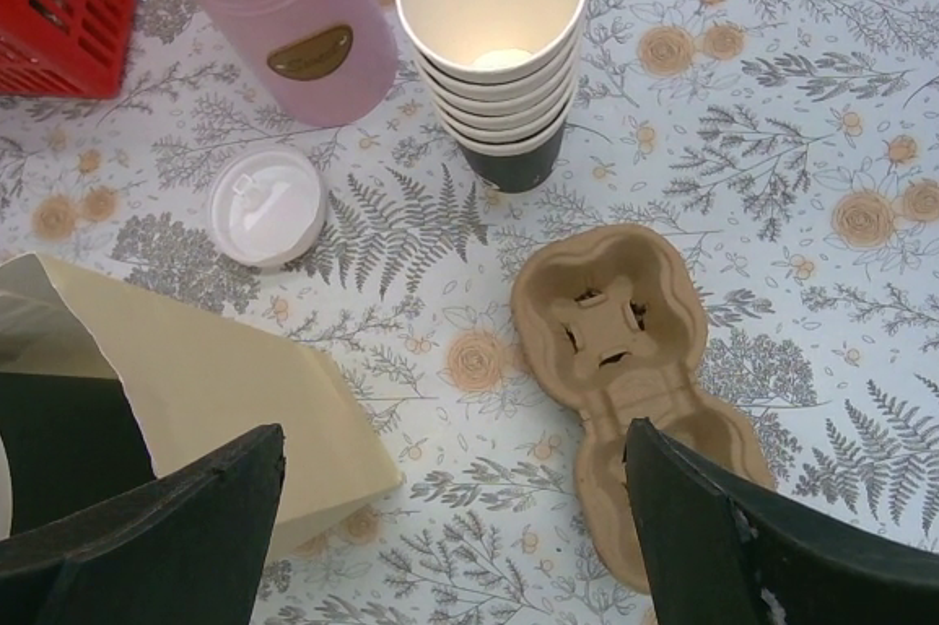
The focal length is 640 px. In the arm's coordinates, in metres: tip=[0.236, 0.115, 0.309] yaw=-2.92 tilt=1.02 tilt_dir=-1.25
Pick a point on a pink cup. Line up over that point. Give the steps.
Pink cup: at (308, 26)
Going straight down, the gripper lands at: (525, 448)
Error right in the picture: about -0.121 m
Error up in the picture: about 0.249 m
Picture right, in the arm's axes = (cos(yaw), sin(yaw)) = (cos(-2.92), sin(-2.92)) = (-0.976, -0.220)
Picture up, in the arm's axes = (-sin(yaw), cos(yaw)) = (0.220, -0.976)
Move = error right * picture right + error up * picture up = -0.121 * (-0.976, -0.220) + 0.249 * (0.220, -0.976) = (0.173, -0.216) m
Goal = tip + move = (0.236, 0.115) + (0.173, -0.216) = (0.409, -0.101) m
Length of the move = sqrt(0.173^2 + (-0.216)^2) = 0.277 m
Lined up to begin with (within 0.02 m)? 0.277 >= 0.02, so no
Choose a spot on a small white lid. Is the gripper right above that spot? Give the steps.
Small white lid: at (269, 192)
Going straight down, the gripper lands at: (525, 448)
Error right in the picture: about -0.189 m
Error up in the picture: about 0.189 m
Picture right, in the arm's axes = (cos(yaw), sin(yaw)) = (cos(-2.92), sin(-2.92)) = (-0.976, -0.220)
Picture up, in the arm's axes = (-sin(yaw), cos(yaw)) = (0.220, -0.976)
Move = error right * picture right + error up * picture up = -0.189 * (-0.976, -0.220) + 0.189 * (0.220, -0.976) = (0.226, -0.143) m
Goal = tip + move = (0.236, 0.115) + (0.226, -0.143) = (0.462, -0.028) m
Length of the move = sqrt(0.226^2 + (-0.143)^2) = 0.267 m
Lined up (within 0.02 m)? 0.267 >= 0.02, so no
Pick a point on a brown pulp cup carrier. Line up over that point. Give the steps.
Brown pulp cup carrier: at (609, 314)
Going straight down, the gripper lands at: (525, 448)
Error right in the picture: about 0.056 m
Error up in the picture: about 0.087 m
Picture right, in the arm's axes = (cos(yaw), sin(yaw)) = (cos(-2.92), sin(-2.92)) = (-0.976, -0.220)
Picture up, in the arm's axes = (-sin(yaw), cos(yaw)) = (0.220, -0.976)
Move = error right * picture right + error up * picture up = 0.056 * (-0.976, -0.220) + 0.087 * (0.220, -0.976) = (-0.036, -0.097) m
Goal = tip + move = (0.236, 0.115) + (-0.036, -0.097) = (0.200, 0.018) m
Length of the move = sqrt((-0.036)^2 + (-0.097)^2) = 0.103 m
Lined up to begin with (within 0.02 m)? 0.103 >= 0.02, so no
